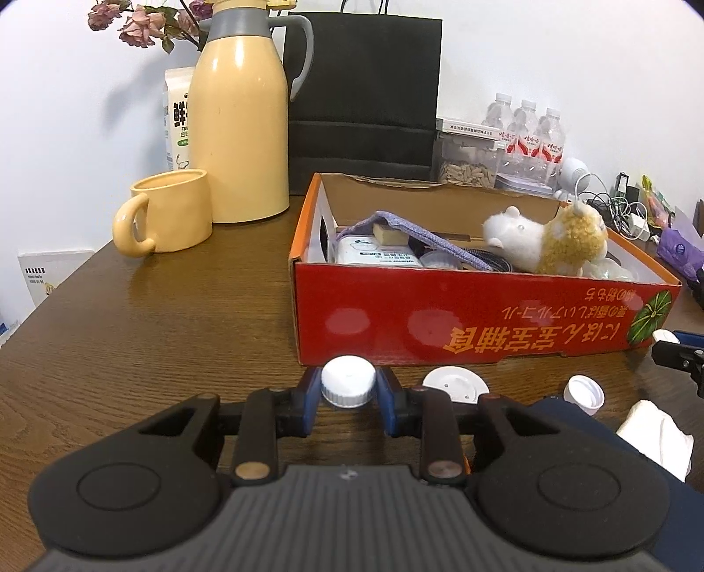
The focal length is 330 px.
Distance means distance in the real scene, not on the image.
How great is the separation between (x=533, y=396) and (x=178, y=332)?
244mm

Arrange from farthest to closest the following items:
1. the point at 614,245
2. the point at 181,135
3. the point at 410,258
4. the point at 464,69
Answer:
the point at 464,69 → the point at 181,135 → the point at 614,245 → the point at 410,258

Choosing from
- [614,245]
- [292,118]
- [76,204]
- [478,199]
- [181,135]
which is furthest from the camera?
[76,204]

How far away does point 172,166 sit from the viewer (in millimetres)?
431

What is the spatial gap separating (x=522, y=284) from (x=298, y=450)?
14.5 cm

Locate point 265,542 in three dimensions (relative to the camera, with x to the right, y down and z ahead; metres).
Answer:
(-0.013, 0.039, 0.039)

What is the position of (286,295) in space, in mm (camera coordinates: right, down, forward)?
(-51, 1, 262)

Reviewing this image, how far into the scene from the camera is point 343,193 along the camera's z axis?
35.7 centimetres

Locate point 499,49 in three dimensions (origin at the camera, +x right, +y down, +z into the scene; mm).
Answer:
(301, -493, 473)

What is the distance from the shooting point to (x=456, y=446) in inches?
2.72

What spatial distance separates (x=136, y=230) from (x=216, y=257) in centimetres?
11.2

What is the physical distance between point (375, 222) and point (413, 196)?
0.133m

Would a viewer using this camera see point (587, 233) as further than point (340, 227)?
No

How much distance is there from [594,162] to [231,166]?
31.14 inches

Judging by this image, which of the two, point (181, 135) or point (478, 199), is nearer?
point (478, 199)

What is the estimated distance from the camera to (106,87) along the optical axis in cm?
47.3

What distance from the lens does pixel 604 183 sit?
61.3cm

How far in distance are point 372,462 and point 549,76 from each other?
2.537 feet

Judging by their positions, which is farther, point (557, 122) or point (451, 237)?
point (557, 122)

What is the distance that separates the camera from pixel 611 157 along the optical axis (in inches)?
22.59

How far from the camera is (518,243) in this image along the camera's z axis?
0.955ft

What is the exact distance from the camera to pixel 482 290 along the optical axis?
0.164 meters

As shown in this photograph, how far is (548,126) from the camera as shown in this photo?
533mm
